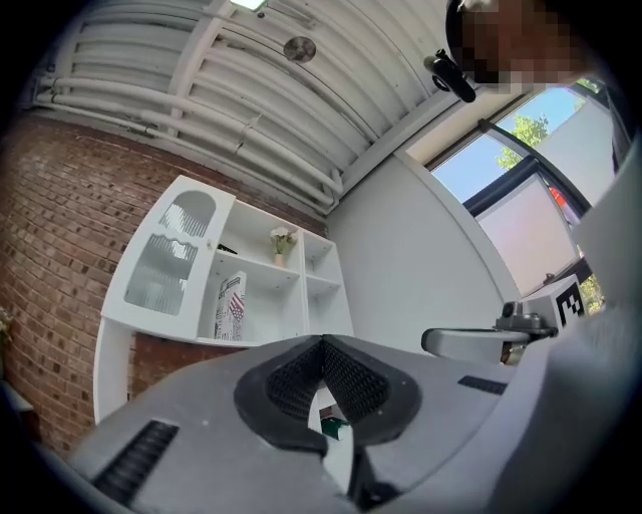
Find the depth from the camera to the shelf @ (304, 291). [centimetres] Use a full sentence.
The shelf @ (304, 291) has a depth from the camera of 71.2cm.

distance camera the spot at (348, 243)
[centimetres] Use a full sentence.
The camera sees the spot at (348, 243) at a depth of 147.0cm.

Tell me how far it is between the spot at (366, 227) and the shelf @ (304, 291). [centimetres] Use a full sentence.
The distance of the spot at (366, 227) from the shelf @ (304, 291) is about 92.3cm.

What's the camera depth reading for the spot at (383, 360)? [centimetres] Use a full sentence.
In this image, the depth of the spot at (383, 360) is roughly 6.6cm.

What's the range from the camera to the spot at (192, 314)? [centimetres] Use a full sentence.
The spot at (192, 314) is at a depth of 35.8cm.

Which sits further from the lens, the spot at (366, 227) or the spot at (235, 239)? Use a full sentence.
Of the pair the spot at (235, 239) and the spot at (366, 227), the one farther out is the spot at (366, 227).

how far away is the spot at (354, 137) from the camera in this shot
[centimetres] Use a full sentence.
The spot at (354, 137) has a depth from the camera of 135.8cm.

